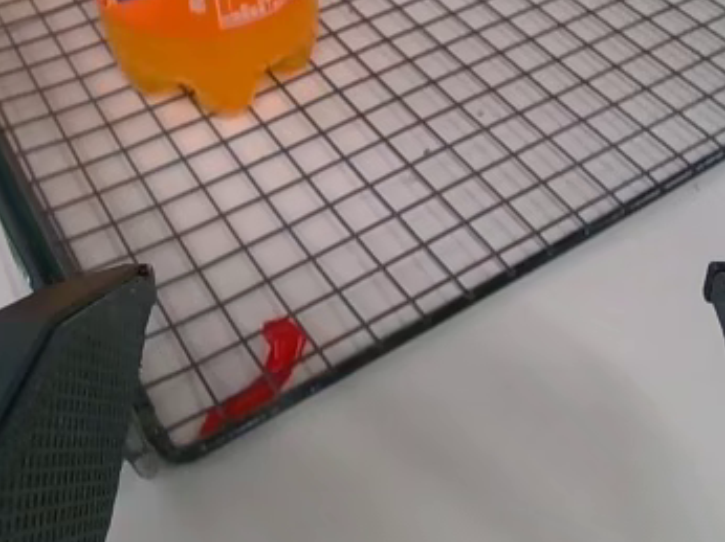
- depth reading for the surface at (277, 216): 22 cm
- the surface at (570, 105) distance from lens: 24 cm
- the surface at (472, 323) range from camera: 20 cm
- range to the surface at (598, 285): 20 cm
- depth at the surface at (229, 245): 22 cm
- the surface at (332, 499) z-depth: 18 cm
